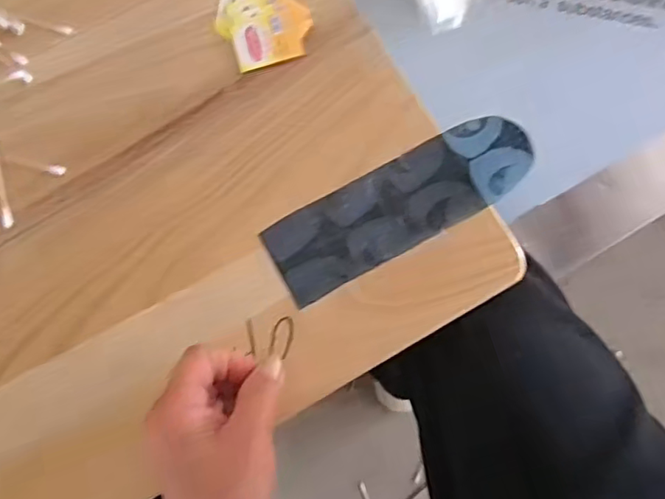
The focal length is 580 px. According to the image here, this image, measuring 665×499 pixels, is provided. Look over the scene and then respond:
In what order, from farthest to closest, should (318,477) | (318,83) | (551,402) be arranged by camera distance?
(318,477) > (318,83) > (551,402)

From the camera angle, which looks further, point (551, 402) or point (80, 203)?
point (80, 203)

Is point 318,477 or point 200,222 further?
point 318,477

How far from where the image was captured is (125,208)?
41.1 centimetres

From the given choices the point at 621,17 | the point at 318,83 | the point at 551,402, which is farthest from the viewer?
the point at 621,17

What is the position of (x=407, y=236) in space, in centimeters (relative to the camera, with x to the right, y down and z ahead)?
(5.1, -1.0, 39.1)

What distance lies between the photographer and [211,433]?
0.309m

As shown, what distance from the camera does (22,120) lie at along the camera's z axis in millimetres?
423

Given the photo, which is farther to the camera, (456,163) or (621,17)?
(621,17)

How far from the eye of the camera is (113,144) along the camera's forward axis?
0.422 meters

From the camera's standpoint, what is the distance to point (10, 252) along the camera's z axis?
0.407 meters

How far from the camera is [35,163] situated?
0.417m

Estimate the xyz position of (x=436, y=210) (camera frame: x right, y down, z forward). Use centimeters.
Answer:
(7.1, -2.8, 39.1)

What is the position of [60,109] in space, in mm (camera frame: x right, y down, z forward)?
(-198, -104, 426)

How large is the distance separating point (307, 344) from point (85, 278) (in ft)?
0.522

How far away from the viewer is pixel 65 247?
0.408 m

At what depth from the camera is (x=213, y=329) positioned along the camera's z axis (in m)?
0.390

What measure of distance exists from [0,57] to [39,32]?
34 millimetres

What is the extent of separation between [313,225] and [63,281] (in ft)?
0.576

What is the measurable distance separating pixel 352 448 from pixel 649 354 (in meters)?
0.451

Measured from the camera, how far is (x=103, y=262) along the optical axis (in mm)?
408

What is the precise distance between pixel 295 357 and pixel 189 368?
75 millimetres

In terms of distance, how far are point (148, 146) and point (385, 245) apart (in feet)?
0.610
